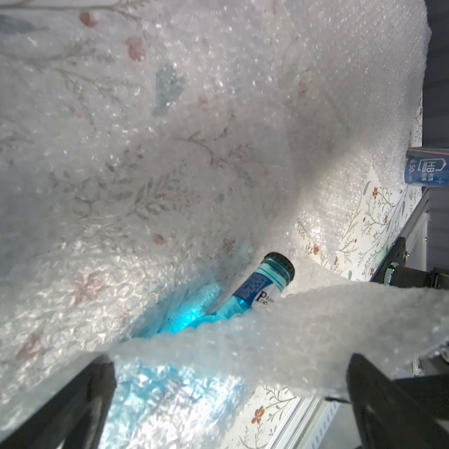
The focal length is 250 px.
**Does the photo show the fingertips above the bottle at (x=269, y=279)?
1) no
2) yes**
1

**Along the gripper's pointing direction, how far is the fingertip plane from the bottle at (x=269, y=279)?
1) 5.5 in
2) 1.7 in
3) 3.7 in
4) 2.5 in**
3

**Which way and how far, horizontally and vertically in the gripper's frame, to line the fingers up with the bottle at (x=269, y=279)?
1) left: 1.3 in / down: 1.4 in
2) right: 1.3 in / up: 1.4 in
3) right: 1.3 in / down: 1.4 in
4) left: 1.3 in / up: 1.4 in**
3

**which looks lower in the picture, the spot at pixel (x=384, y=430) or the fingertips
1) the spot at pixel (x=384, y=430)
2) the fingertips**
1

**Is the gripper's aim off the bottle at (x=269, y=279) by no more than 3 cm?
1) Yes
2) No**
2

